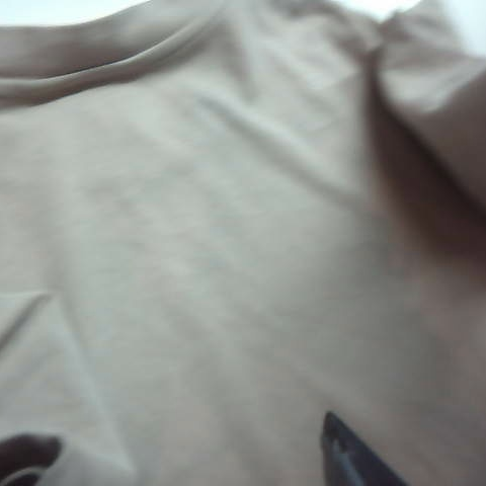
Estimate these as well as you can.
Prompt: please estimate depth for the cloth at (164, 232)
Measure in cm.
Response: 21.2 centimetres

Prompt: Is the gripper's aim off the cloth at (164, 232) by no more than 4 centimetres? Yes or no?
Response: yes

